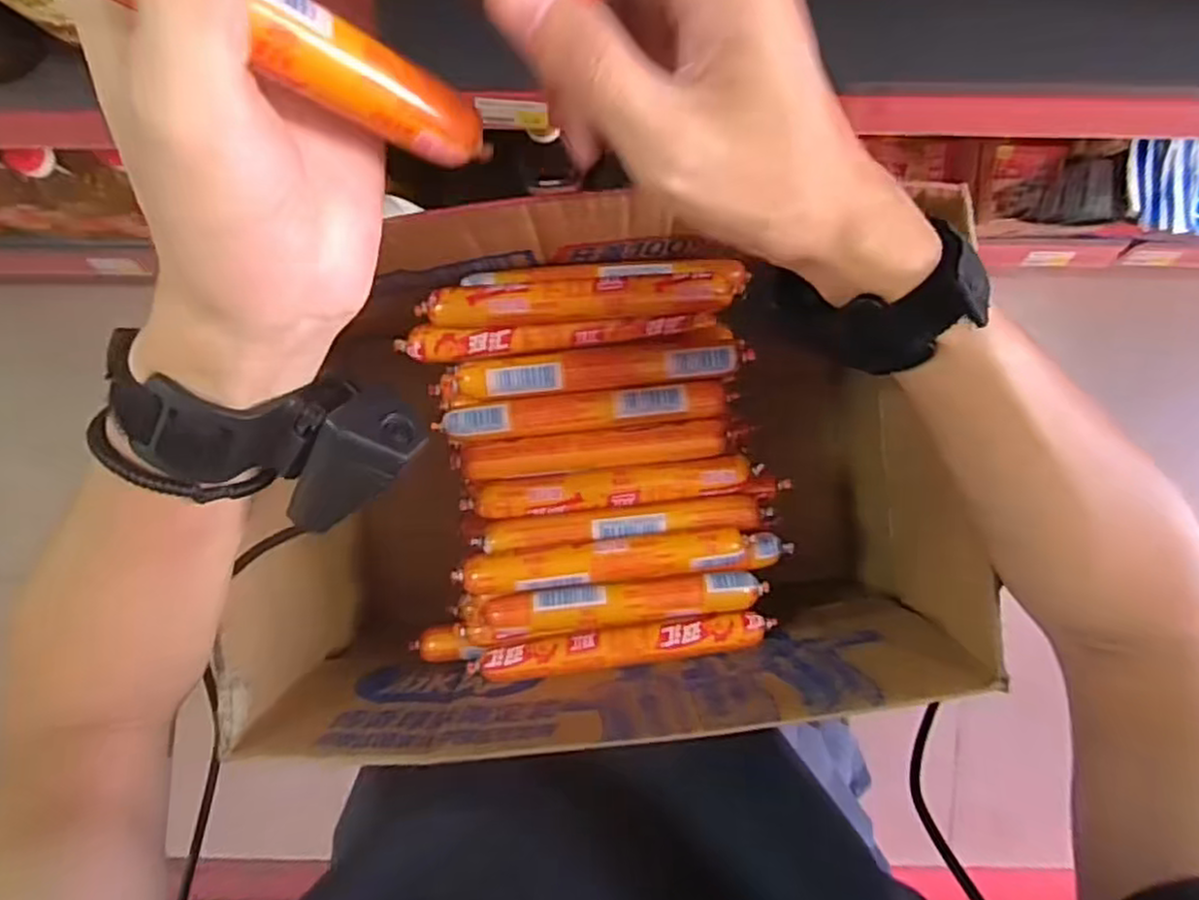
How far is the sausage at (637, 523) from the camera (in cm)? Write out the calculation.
Edges: (469, 537), (771, 509)
Real size ≈ 16.6 cm
Size in pixels = √((771 - 469)² + (537 - 509)²) = 303 px
Focal length ≈ 710 px
Depth = focal length × real size / size in pixels = 710 × 16.6 / 303 = 38.9 cm
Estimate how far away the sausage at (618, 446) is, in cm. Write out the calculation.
Edges: (457, 467), (742, 434)
Real size ≈ 15.8 cm
Size in pixels = √((742 - 457)² + (467 - 434)²) = 287 px
Depth = focal length × real size / size in pixels = 710 × 15.8 / 287 = 39.1 cm
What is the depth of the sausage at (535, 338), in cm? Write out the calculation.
Edges: (394, 340), (708, 326)
Real size ≈ 17.1 cm
Size in pixels = √((708 - 394)² + (340 - 326)²) = 314 px
Depth = focal length × real size / size in pixels = 710 × 17.1 / 314 = 38.7 cm
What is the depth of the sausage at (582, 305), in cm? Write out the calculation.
Edges: (424, 311), (740, 290)
Real size ≈ 16.5 cm
Size in pixels = √((740 - 424)² + (311 - 290)²) = 317 px
Depth = focal length × real size / size in pixels = 710 × 16.5 / 317 = 37.0 cm
